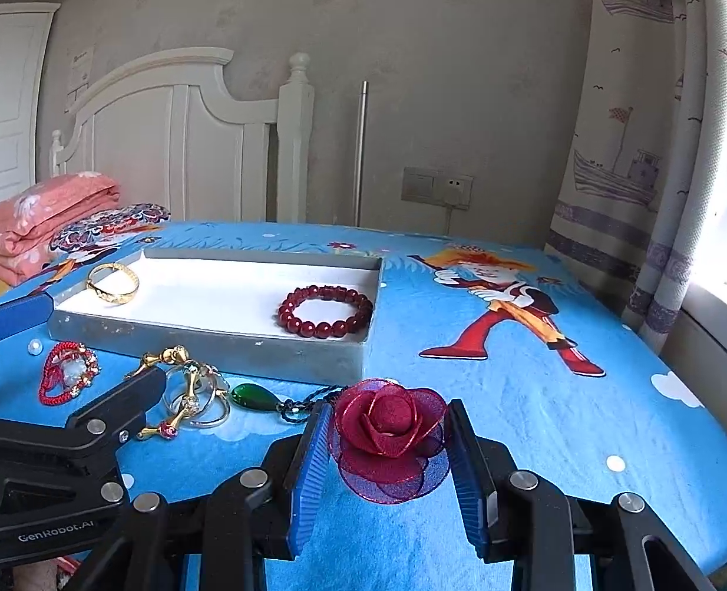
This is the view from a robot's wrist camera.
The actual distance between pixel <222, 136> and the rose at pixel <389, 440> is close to 108.2 centimeters.
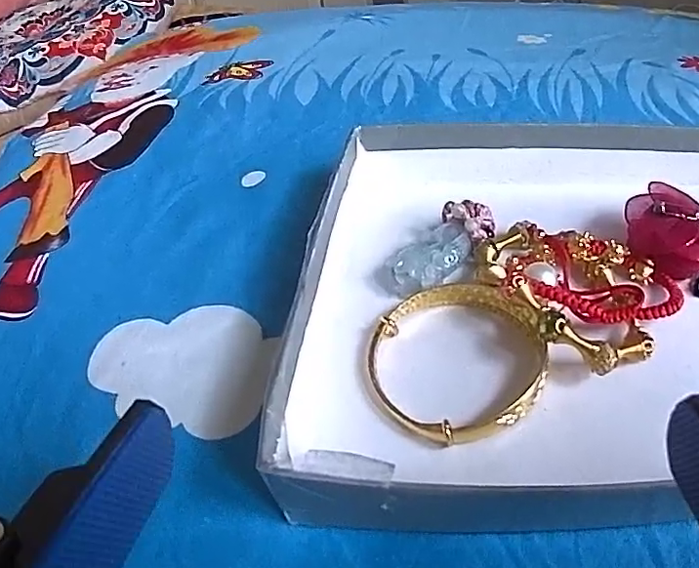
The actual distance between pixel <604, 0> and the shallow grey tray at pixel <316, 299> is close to 75.3 centimeters.
